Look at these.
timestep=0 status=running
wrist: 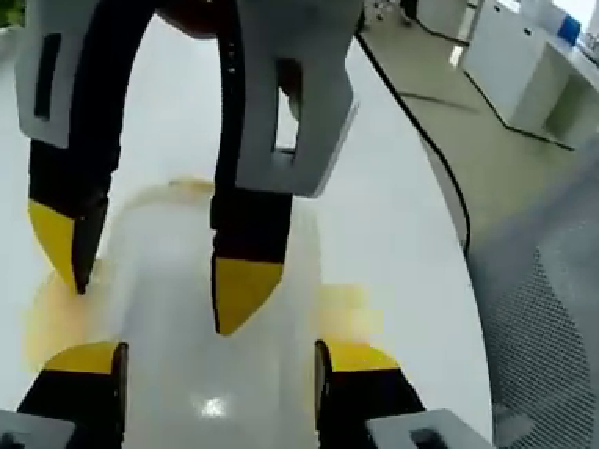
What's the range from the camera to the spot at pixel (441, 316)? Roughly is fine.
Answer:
approx. 0.24 metres
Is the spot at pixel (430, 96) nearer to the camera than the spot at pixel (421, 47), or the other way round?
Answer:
the spot at pixel (430, 96)
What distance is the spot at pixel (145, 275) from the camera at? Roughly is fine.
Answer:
approx. 0.22 metres
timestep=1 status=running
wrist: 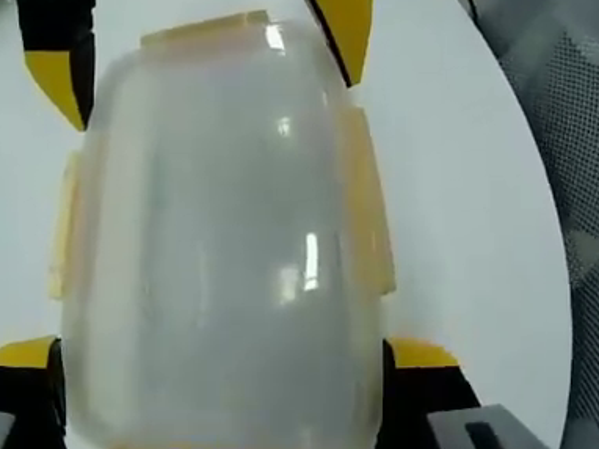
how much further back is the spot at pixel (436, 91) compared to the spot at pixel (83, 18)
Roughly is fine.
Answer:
approx. 0.11 metres
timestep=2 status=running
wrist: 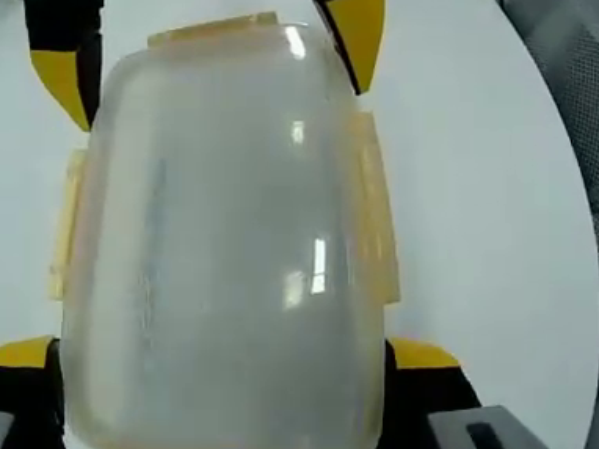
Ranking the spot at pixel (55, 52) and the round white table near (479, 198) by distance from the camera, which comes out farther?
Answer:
the round white table near (479, 198)
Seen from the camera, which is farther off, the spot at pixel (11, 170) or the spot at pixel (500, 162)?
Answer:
the spot at pixel (11, 170)
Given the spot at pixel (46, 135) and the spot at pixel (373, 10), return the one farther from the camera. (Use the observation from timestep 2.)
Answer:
the spot at pixel (46, 135)
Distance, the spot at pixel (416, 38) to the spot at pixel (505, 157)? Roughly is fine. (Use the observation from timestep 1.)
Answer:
approx. 0.11 metres
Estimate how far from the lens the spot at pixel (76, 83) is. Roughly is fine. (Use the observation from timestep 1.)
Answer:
approx. 0.10 metres
